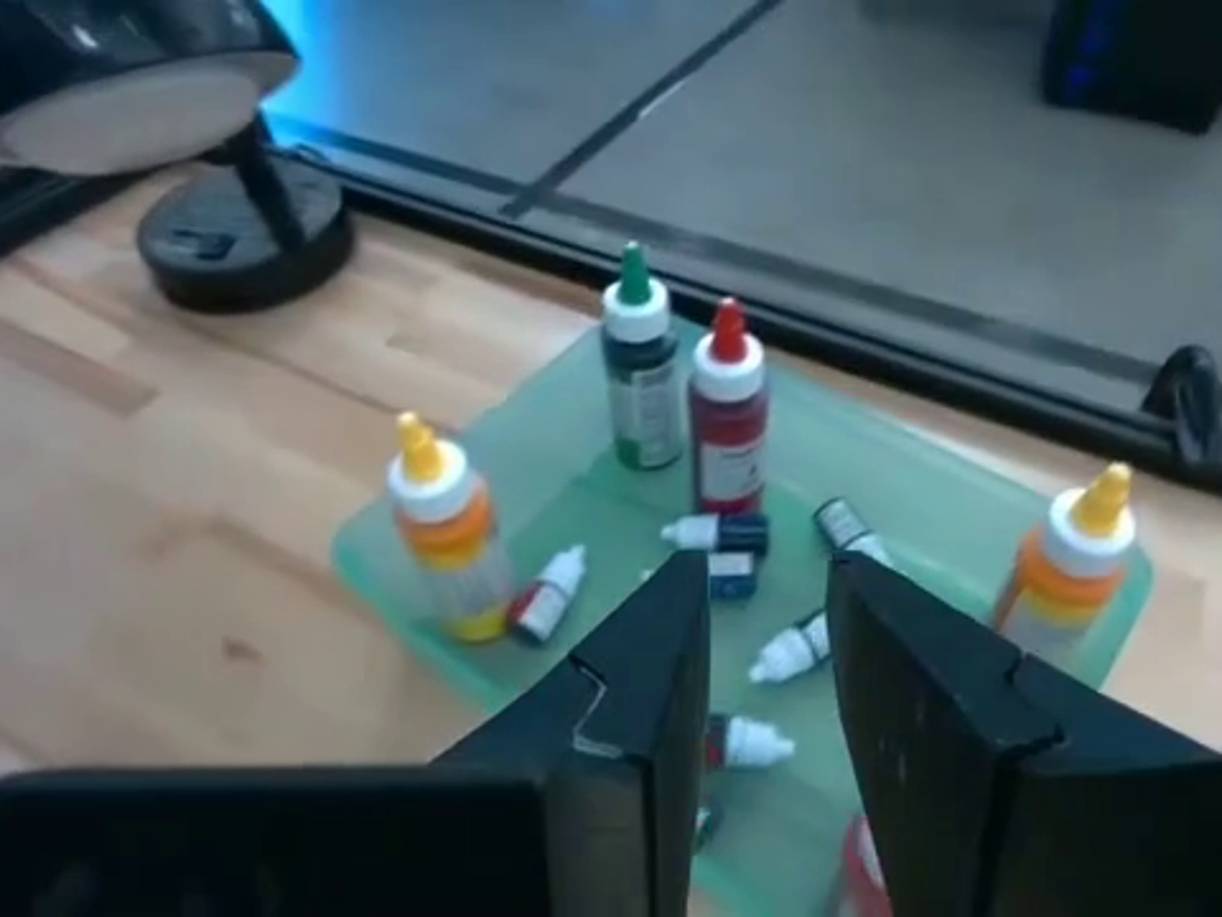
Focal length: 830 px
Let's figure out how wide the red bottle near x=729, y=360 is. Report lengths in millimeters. Looks like 31 mm.
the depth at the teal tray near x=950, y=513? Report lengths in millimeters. The camera is 395 mm from the teal tray near x=950, y=513.
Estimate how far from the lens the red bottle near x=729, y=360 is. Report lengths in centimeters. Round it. It's about 32 cm away.
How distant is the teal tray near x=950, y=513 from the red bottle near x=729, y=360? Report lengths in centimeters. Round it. approx 15 cm
